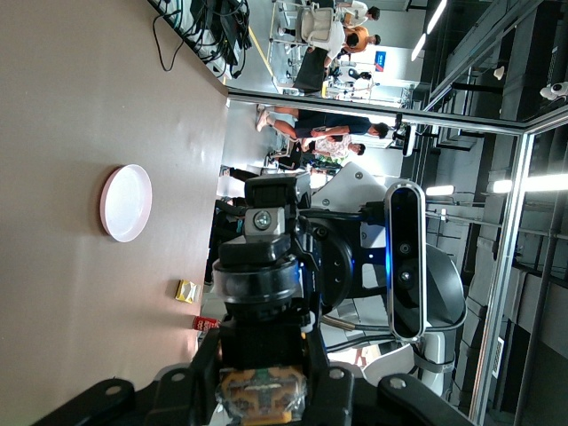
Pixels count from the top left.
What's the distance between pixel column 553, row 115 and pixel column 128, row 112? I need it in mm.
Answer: approximately 1268mm
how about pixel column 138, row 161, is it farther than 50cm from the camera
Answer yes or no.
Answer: yes
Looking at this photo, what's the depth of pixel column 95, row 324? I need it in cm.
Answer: approximately 77.2cm
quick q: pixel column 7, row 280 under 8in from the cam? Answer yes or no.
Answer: no
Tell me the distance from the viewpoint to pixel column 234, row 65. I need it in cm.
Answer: approximately 128.0cm
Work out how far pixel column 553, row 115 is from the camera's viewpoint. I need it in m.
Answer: approximately 1.103m
